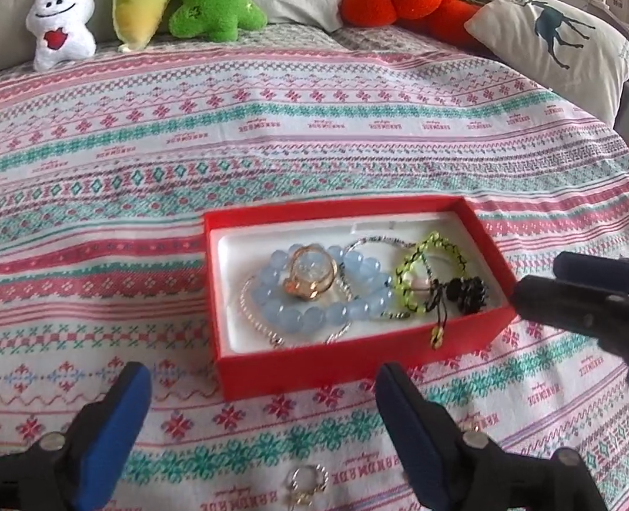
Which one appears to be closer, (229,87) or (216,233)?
(216,233)

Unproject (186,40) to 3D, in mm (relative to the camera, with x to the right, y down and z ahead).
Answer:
(-203, -371, 512)

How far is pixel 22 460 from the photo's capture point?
0.052m

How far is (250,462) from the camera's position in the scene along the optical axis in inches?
6.43

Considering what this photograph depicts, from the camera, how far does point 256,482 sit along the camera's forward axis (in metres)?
0.157

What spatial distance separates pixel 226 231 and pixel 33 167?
0.814ft

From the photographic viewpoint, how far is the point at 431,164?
0.363m

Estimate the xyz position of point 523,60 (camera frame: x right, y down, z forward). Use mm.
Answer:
(477, -429, 618)

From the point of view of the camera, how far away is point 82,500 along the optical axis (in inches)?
2.01

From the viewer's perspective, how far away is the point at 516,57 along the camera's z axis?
62.8 cm

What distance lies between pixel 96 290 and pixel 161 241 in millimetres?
59

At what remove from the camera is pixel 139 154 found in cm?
29.8

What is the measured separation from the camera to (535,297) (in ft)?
0.433

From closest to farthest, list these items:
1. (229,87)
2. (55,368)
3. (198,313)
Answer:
(55,368), (198,313), (229,87)

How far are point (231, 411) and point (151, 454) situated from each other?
51 millimetres

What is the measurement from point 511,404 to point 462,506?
7.30 inches

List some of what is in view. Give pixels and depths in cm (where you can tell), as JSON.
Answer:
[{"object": "green bead bracelet", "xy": [418, 273]}, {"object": "deer pillow", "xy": [565, 32]}, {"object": "black hair clip", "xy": [468, 293], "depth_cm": 20.2}, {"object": "blue bead bracelet", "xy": [318, 314]}, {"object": "red jewelry box", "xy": [277, 376], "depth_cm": 17.3}, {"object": "ring", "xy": [304, 484]}]

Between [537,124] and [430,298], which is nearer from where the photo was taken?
[430,298]
